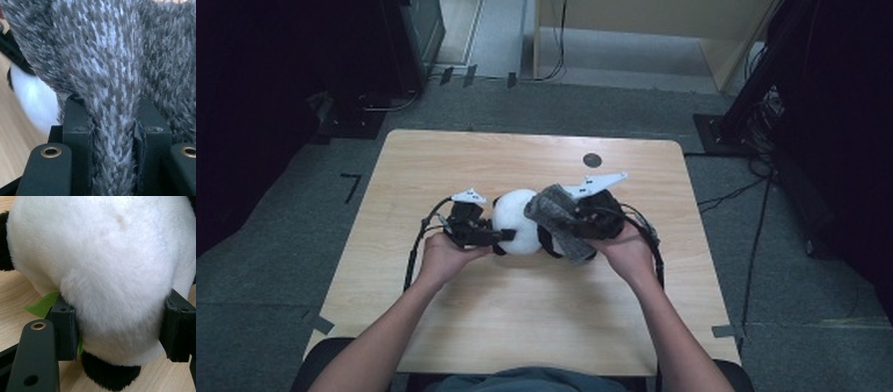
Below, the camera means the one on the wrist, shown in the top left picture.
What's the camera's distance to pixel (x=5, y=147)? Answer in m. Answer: approximately 0.238 m
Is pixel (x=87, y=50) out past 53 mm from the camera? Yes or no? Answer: yes
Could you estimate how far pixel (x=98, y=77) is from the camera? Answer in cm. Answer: approximately 8.3 cm
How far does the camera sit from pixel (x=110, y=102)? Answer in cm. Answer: approximately 8.2 cm
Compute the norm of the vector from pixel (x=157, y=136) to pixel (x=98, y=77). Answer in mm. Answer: approximately 26 mm
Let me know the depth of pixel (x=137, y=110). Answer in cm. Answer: approximately 8.5 cm
